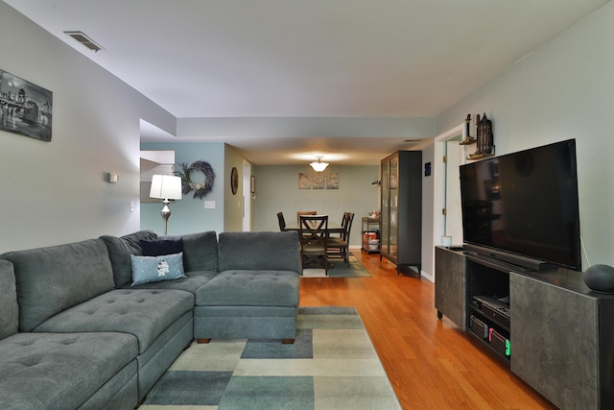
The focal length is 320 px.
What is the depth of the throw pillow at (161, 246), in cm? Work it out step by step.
Edge pixels: (141, 248), (183, 245)
Real size ≈ 39.3 cm
Size in pixels = sqrt((183 - 141)^2 + (248 - 245)^2) = 42 px
Distance = focal length * real size / size in pixels = 320 * 39.3 / 42 = 299.4 cm
